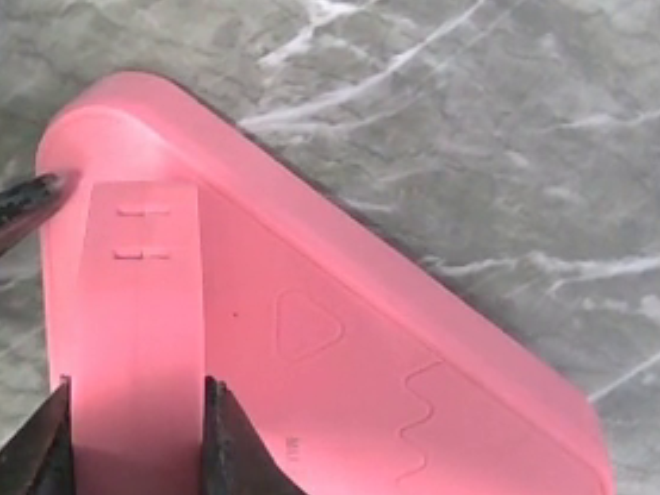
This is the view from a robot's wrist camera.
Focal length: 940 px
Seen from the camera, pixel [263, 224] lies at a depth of 17.8 cm.
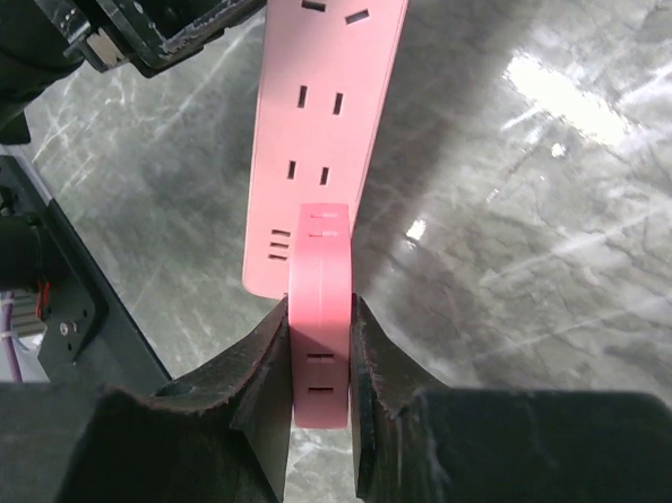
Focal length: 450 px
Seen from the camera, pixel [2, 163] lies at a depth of 40.2 cm.
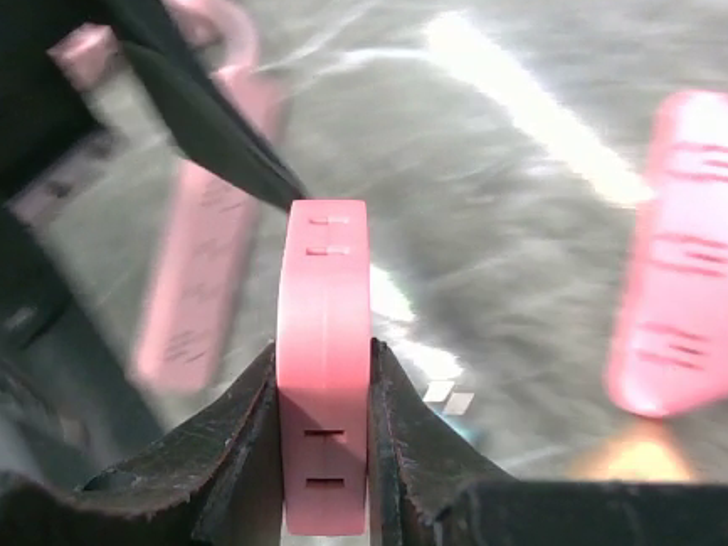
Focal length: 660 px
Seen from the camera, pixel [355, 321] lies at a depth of 11.5 cm.
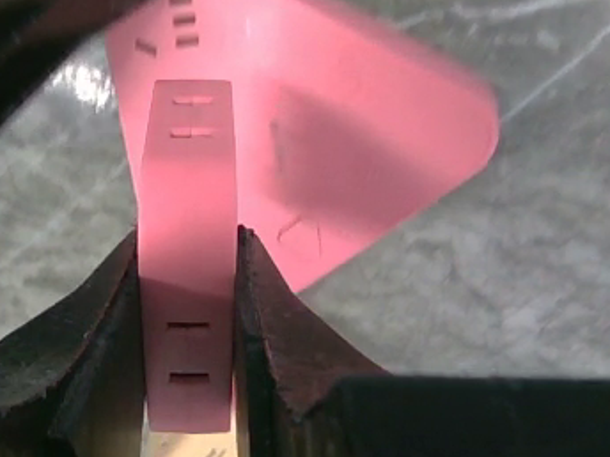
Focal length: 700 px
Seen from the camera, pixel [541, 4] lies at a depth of 23.6 cm.
